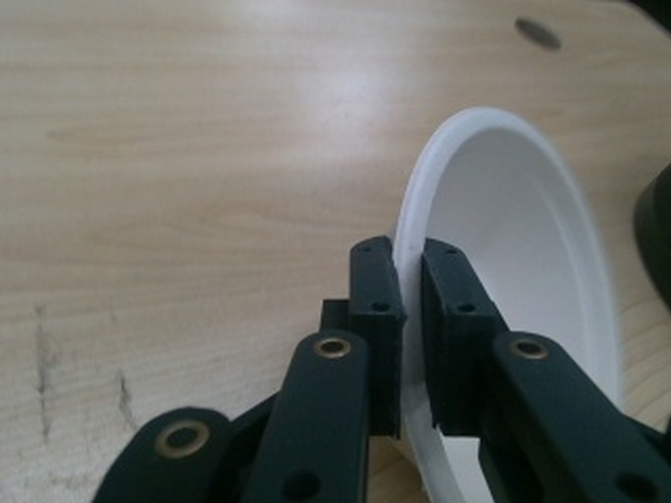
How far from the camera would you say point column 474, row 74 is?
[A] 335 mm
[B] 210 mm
[A]
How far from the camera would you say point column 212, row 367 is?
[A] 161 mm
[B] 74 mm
[A]
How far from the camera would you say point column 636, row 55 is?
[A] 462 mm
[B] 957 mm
[A]
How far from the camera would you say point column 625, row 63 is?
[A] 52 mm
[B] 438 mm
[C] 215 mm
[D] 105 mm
[B]
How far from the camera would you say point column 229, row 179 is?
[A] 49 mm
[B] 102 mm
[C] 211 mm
[C]
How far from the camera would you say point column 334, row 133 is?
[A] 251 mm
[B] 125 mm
[A]
